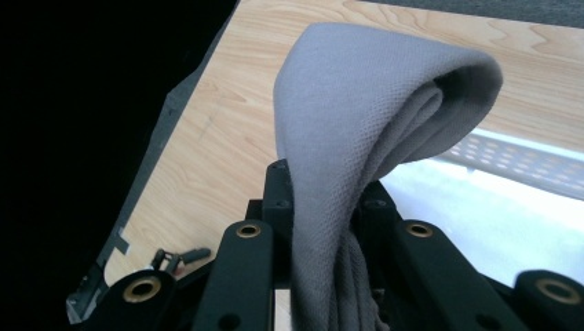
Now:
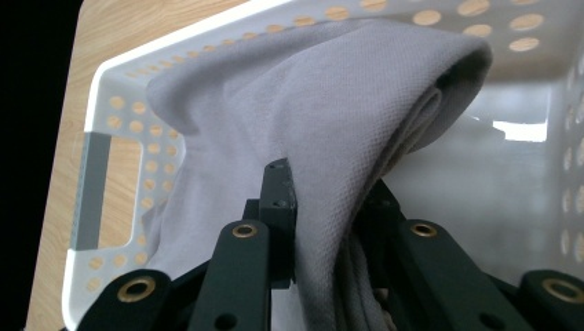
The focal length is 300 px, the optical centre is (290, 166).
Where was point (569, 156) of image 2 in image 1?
out of view
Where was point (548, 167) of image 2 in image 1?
out of view
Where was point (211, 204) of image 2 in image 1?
hidden
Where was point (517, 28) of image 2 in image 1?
out of view
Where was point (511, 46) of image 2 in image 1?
out of view
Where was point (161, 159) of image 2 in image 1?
hidden
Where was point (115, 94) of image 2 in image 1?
hidden
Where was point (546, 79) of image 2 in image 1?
out of view
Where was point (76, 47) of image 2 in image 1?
[233, 25]
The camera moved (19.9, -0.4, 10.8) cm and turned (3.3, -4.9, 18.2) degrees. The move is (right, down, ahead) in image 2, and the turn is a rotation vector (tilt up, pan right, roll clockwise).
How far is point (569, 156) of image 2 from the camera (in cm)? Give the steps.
Match in image 1: out of view, so can't triangulate
Estimated depth ≈ 11.0 cm
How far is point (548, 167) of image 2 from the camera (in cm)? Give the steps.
Match in image 1: out of view, so can't triangulate
Estimated depth ≈ 11.4 cm
